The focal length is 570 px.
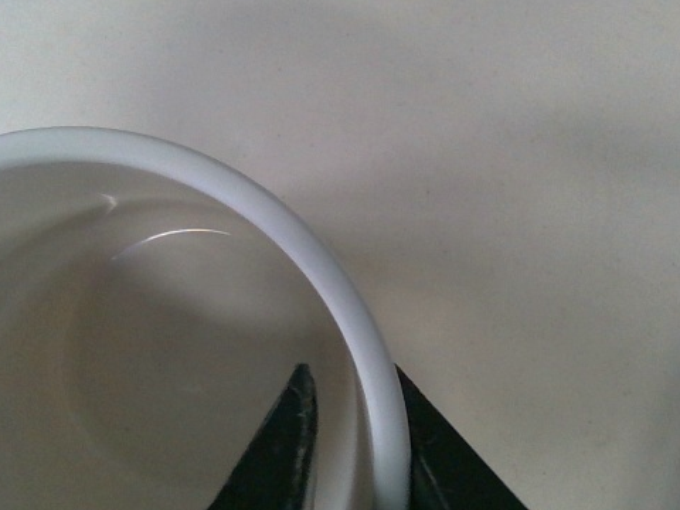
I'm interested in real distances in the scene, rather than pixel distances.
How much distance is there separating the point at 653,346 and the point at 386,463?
0.371 feet

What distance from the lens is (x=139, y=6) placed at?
16.9cm

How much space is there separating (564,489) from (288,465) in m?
0.11

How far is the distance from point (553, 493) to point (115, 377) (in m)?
0.12

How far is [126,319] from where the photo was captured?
0.490ft

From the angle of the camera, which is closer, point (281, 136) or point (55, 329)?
point (55, 329)

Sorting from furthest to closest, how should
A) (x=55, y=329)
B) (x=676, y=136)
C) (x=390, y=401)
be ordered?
1. (x=676, y=136)
2. (x=55, y=329)
3. (x=390, y=401)

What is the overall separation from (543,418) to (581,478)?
1.8cm

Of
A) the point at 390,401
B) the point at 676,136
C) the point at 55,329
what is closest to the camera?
the point at 390,401

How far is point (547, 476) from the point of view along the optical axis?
0.15 metres

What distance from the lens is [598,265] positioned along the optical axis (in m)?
0.16

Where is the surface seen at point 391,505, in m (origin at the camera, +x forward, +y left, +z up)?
(0.074, -0.007, -0.033)

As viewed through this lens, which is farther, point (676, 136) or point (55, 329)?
point (676, 136)

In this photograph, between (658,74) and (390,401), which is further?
(658,74)

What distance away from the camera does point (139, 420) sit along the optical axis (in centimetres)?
14.7

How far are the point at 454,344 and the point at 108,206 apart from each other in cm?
9.7

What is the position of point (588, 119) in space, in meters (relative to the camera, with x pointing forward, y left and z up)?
(0.161, -0.069, 0.038)

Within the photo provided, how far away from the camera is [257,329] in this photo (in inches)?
5.95

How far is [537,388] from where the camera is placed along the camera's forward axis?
0.513 ft

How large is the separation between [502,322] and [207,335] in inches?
3.17

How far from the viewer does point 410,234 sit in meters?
0.16

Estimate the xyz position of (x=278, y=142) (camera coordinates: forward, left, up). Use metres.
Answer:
(0.164, 0.018, 0.033)

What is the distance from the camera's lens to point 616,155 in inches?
6.30
